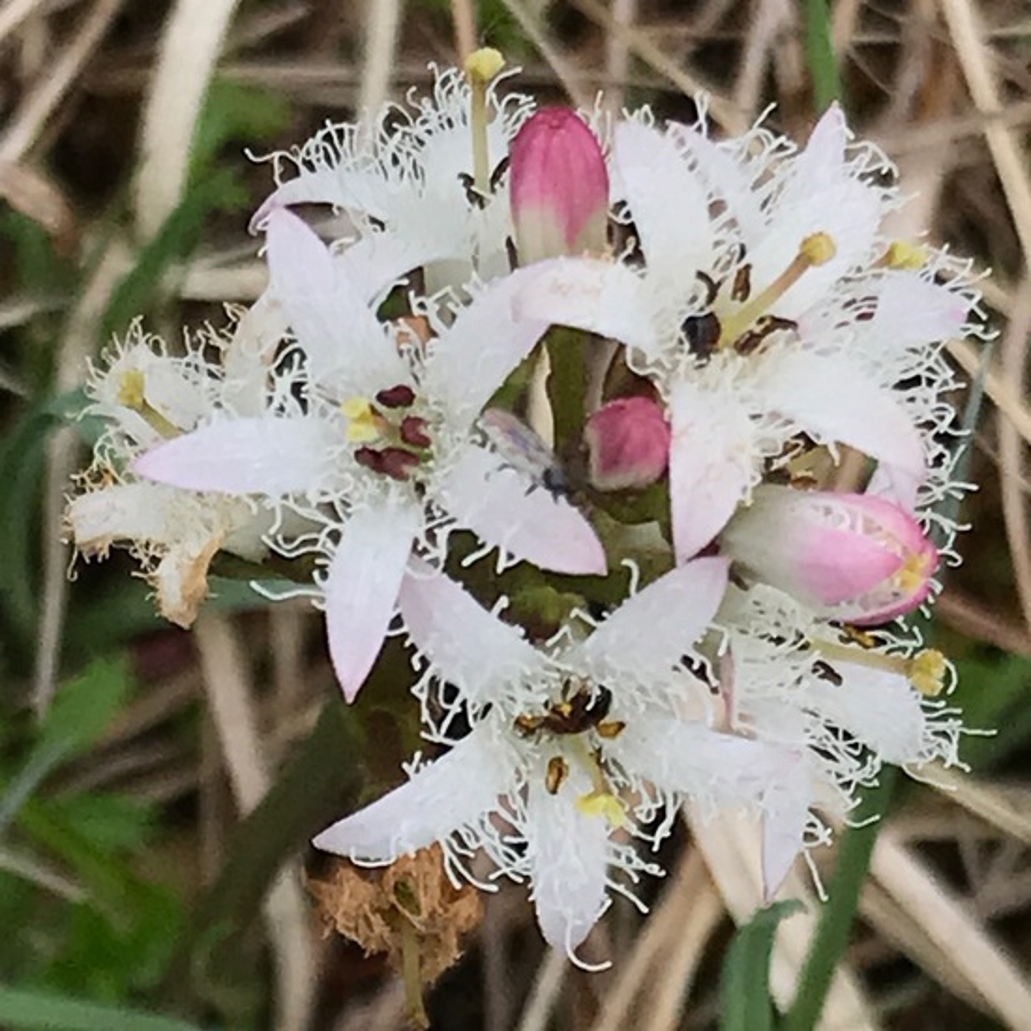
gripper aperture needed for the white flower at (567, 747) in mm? I'd estimate 19 millimeters.
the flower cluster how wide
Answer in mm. 35 millimeters, roughly.
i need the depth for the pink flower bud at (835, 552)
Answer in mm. 107 millimeters, roughly.
